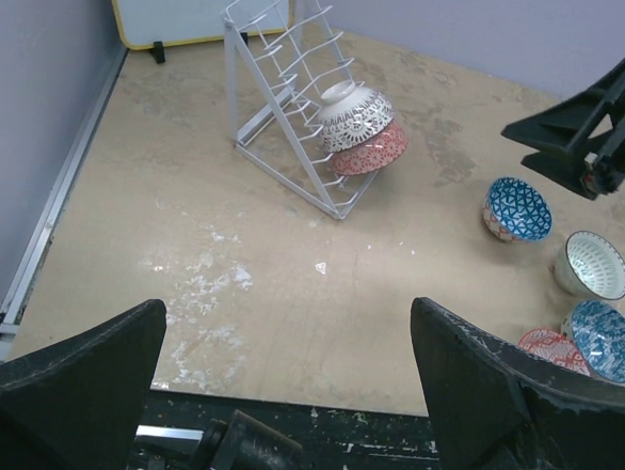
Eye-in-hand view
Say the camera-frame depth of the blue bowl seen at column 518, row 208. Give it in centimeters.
69.0 cm

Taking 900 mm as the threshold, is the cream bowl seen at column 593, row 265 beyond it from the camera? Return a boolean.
false

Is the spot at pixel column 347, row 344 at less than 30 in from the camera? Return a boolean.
true

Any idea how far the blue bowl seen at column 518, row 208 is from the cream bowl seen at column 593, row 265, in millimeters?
152 mm

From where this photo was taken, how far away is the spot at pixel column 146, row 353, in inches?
5.1 in

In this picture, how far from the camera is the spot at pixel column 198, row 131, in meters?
0.624 m

